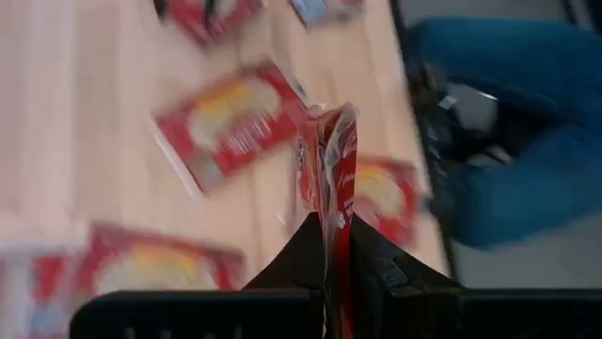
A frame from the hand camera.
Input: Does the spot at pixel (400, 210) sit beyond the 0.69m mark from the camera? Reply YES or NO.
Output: NO.
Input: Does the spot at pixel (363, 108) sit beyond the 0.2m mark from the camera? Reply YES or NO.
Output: YES.
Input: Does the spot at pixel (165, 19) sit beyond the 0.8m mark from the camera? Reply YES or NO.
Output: NO.
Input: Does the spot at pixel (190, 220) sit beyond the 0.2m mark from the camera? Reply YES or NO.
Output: YES.
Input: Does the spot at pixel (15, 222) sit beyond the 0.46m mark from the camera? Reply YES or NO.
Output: NO.
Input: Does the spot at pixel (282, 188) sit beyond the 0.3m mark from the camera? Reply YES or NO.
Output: YES.
